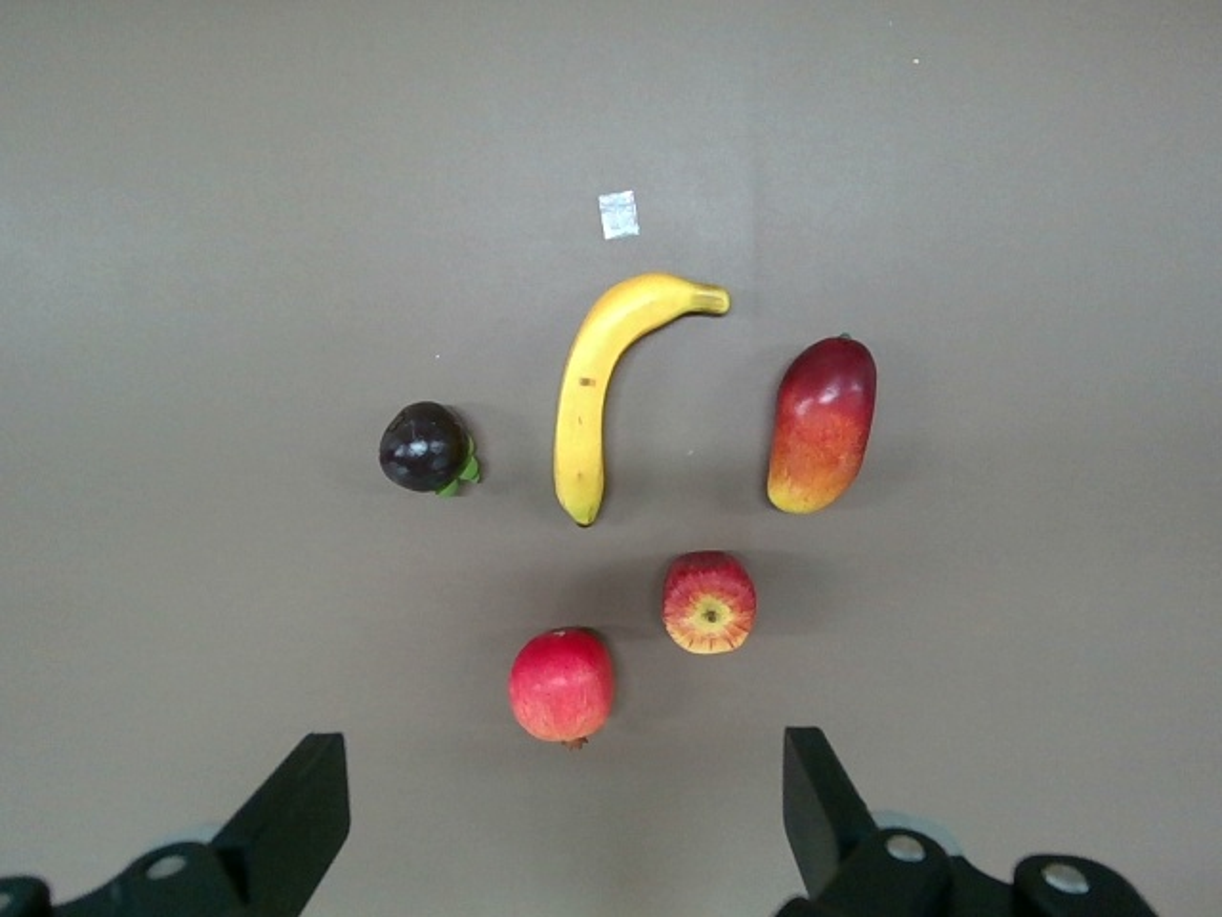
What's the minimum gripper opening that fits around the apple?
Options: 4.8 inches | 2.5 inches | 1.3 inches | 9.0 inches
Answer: 2.5 inches
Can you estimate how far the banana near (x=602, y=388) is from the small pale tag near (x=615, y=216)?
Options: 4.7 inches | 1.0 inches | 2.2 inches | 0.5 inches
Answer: 4.7 inches
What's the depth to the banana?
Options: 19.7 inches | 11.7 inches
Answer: 19.7 inches
